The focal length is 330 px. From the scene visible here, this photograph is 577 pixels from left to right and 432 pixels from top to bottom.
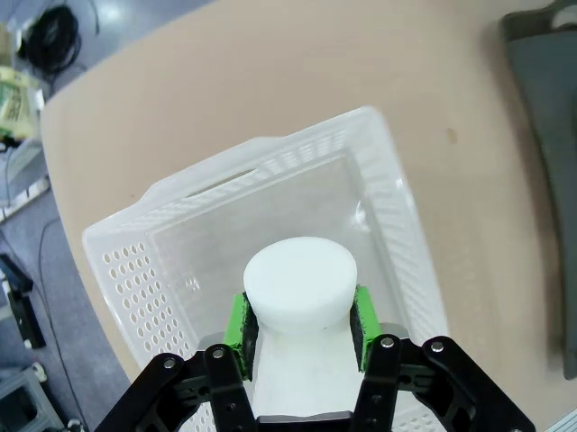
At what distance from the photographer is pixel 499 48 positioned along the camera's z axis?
8.89 inches

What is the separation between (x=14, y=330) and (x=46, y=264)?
1.854ft

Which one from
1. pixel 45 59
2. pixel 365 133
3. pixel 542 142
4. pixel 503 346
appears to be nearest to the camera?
pixel 365 133

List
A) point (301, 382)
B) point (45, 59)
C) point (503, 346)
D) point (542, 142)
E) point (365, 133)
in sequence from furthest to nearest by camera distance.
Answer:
point (45, 59) → point (503, 346) → point (542, 142) → point (365, 133) → point (301, 382)

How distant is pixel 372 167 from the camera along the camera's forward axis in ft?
0.689

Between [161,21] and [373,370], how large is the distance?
1.379 meters

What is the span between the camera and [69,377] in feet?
4.113

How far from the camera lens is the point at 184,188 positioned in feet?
0.619

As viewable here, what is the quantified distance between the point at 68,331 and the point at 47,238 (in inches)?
17.44

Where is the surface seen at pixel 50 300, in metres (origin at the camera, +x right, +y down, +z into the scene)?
(-1.114, 0.379, 1.223)

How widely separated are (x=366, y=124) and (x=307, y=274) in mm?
96

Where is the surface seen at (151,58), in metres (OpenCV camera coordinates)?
(-0.122, -0.146, 0.251)

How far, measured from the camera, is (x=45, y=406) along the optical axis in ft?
3.813

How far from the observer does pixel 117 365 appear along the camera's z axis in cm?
121.4

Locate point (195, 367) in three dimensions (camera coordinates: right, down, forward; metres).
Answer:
(-0.033, 0.053, 0.106)

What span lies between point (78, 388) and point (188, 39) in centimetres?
172.4

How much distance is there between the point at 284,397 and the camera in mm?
134

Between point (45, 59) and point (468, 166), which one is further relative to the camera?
point (45, 59)

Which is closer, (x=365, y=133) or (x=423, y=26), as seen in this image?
(x=365, y=133)

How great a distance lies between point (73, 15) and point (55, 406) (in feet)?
6.736

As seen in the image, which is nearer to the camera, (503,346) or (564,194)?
(564,194)

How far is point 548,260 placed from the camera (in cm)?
24.7

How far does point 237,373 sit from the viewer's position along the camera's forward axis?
97 millimetres
